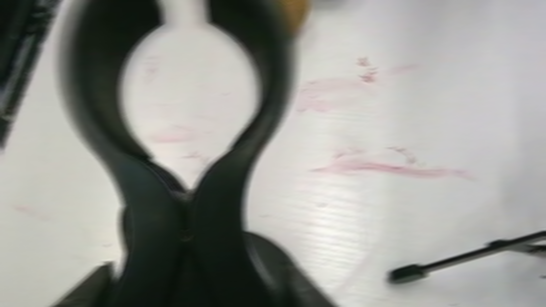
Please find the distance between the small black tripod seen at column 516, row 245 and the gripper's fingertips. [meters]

approx. 0.22 m

